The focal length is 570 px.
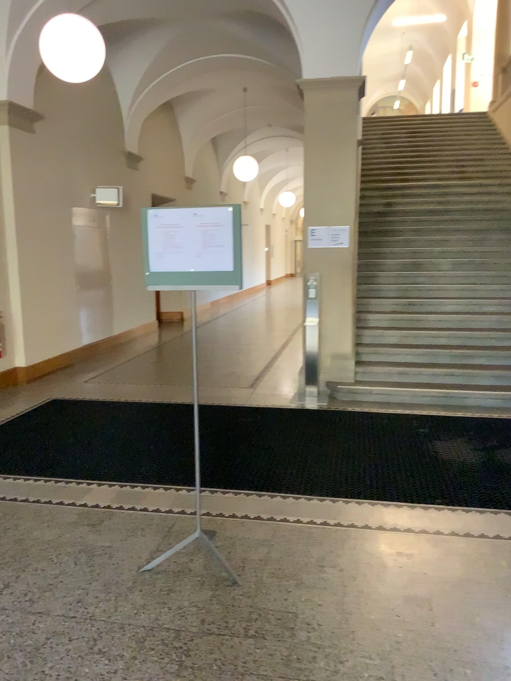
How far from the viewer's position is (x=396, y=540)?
312cm

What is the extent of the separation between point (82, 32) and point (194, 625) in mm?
4173

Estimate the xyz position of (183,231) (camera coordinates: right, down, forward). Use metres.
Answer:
(-0.34, -0.49, 2.72)

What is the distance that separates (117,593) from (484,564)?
1820 millimetres

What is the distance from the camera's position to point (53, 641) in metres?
2.34

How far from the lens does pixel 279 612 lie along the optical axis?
8.25ft

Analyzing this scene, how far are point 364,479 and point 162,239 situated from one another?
223 centimetres

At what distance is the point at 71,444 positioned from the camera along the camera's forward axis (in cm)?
464

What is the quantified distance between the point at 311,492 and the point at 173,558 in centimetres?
113

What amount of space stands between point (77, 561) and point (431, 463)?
2553mm

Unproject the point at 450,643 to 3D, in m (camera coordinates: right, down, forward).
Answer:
(0.79, 1.26, 2.31)

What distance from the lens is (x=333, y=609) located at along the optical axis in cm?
253

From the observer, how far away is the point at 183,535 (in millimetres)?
3186

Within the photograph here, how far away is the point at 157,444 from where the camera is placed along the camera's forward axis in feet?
15.2

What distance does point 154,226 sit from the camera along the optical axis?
9.02ft

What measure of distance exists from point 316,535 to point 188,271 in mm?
1642

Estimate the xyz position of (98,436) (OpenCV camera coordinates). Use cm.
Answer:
(-132, 88, 482)

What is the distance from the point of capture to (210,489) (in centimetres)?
378
